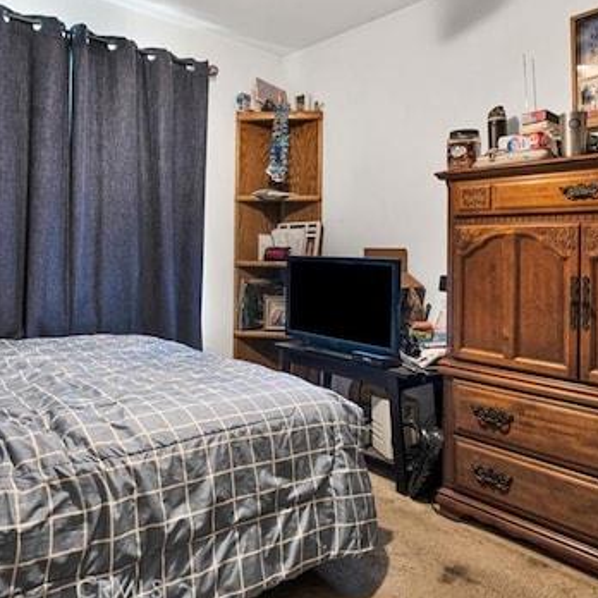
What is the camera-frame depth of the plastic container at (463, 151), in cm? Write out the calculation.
Edges: (463, 128), (463, 167)
Actual size across the line of sight: about 17.0 cm
Size in pixels = 167 - 128 = 39 px
Focal length: about 540 px
Depth = focal length * actual size / size in pixels = 540 * 17.0 / 39 = 235.4 cm
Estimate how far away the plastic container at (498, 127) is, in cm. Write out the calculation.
Edges: (496, 106), (497, 148)
Actual size across the line of sight: about 19.1 cm
Size in pixels = sqrt((497 - 496)^2 + (148 - 106)^2) = 42 px
Depth = focal length * actual size / size in pixels = 540 * 19.1 / 42 = 245.6 cm
